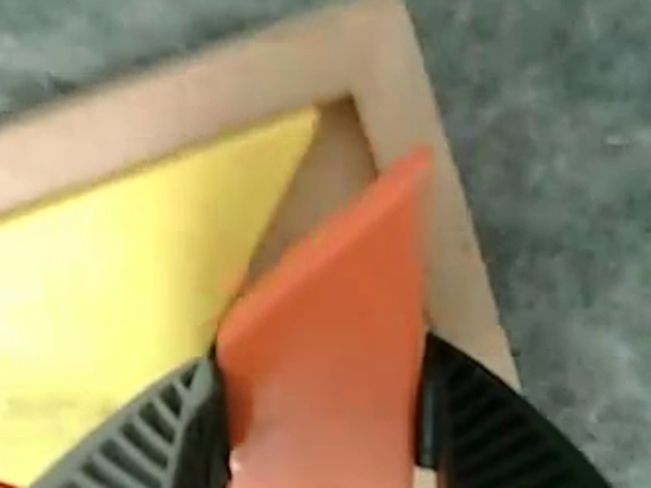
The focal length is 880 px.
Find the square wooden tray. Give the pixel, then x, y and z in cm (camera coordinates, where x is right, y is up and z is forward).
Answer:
(381, 49), at (0.7, 2.5, 11.6)

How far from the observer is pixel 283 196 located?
4.81 inches

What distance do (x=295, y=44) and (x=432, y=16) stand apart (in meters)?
0.02

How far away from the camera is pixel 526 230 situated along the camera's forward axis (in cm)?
13.5

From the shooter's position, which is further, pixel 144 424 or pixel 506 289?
pixel 506 289

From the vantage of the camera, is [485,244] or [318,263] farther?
[485,244]

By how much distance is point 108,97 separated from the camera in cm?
11.6

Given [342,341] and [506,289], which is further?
[506,289]

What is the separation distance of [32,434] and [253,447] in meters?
0.03

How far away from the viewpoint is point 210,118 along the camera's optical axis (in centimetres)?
11.7

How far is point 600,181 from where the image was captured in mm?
133

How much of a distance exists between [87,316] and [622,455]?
91mm

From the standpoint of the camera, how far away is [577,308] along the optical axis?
0.14 meters

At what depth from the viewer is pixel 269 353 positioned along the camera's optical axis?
11.6 centimetres

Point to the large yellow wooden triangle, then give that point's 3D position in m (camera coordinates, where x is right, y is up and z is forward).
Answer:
[51, 285], at (-0.038, -0.006, 0.122)

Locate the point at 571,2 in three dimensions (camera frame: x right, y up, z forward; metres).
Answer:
(0.034, 0.034, 0.124)

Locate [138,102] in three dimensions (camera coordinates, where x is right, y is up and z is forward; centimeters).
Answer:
(-2.4, 1.8, 11.6)

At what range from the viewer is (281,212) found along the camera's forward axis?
124 mm

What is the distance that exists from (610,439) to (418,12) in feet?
0.26
